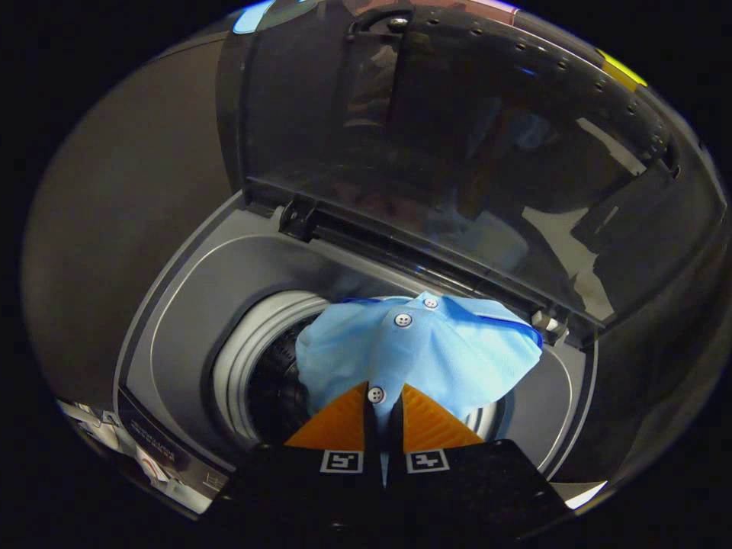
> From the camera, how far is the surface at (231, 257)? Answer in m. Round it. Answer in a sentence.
The surface at (231, 257) lies at roughly 0.18 m from the camera.
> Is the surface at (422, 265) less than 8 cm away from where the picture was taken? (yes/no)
no
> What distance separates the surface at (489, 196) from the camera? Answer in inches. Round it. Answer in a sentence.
The distance between the lens and the surface at (489, 196) is 5 in.
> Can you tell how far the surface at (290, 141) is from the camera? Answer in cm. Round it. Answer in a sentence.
In camera coordinates, the surface at (290, 141) has a depth of 15 cm.
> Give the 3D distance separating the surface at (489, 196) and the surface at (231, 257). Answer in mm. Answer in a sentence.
From the surface at (489, 196) to the surface at (231, 257) it is 194 mm.
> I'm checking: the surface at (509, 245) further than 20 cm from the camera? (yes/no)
no
